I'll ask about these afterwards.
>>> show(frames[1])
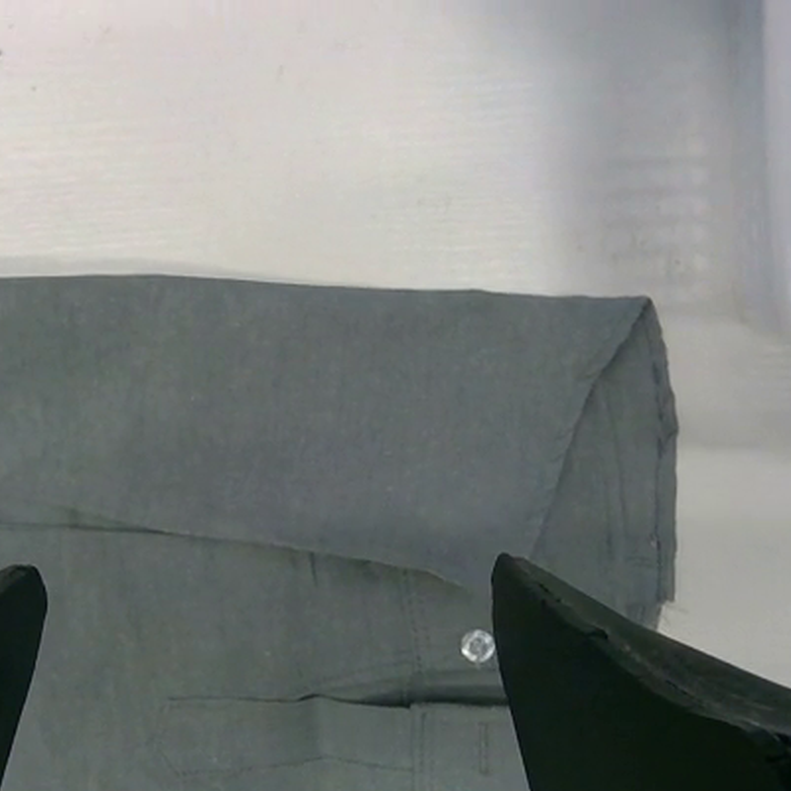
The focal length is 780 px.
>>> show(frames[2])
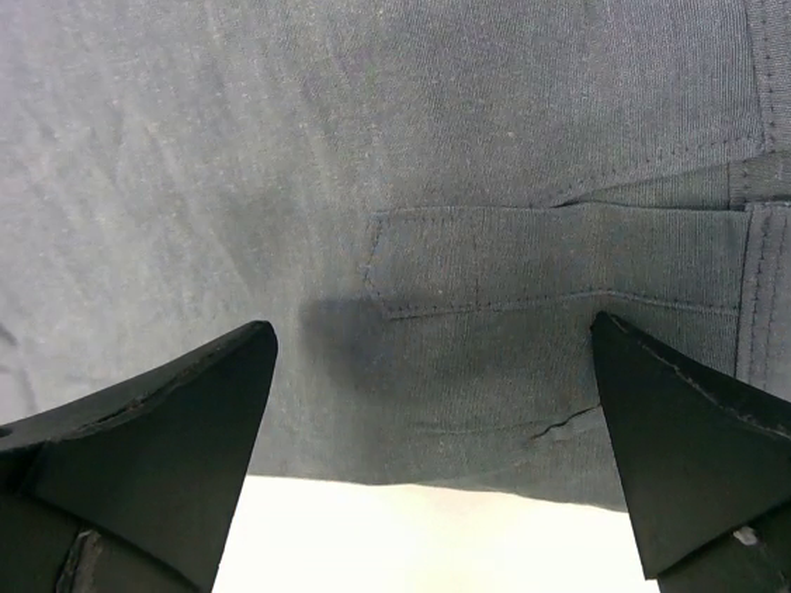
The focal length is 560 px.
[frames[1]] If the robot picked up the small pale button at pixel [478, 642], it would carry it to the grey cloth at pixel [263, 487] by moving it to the left in the frame.
